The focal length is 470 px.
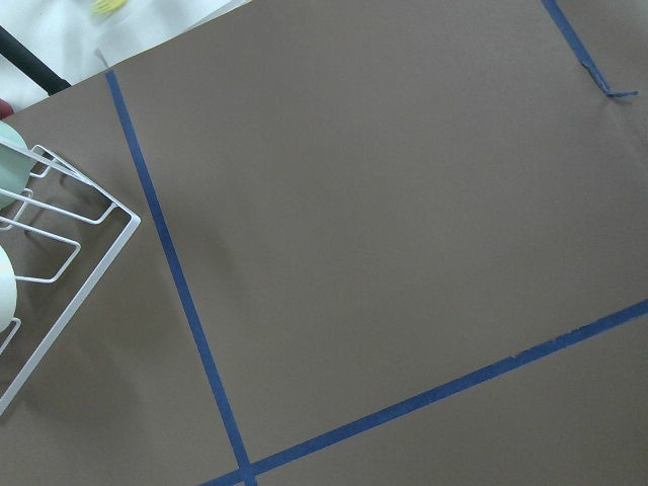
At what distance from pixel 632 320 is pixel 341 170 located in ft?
0.854

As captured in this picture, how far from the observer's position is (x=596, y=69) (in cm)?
40.1

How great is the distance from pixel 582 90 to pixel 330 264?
261 mm

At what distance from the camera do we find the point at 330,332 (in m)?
0.391

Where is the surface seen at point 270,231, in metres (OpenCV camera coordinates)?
(-0.047, -0.013, 0.414)

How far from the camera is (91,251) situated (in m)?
0.432

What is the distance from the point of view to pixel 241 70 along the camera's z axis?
1.463ft

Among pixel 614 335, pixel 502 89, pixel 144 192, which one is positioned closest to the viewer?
pixel 614 335

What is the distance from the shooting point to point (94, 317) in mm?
422

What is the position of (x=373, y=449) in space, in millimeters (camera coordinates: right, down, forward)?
(38, 160, 371)

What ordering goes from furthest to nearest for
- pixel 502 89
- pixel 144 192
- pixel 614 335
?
pixel 144 192 → pixel 502 89 → pixel 614 335

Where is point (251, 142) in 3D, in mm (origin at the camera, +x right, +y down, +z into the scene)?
(-67, -95, 431)

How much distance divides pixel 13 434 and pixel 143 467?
0.412 feet

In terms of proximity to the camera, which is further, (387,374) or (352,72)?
(352,72)

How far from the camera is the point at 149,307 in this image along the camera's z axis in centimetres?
41.7

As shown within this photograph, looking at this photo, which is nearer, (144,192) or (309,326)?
(309,326)

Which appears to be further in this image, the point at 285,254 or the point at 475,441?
the point at 285,254

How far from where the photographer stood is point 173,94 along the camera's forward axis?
1.480 feet

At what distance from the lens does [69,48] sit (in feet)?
1.953

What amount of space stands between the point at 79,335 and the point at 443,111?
379 mm

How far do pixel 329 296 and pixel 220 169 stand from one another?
0.154 meters

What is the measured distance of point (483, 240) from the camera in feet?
1.273

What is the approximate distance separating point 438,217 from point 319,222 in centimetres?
10.2
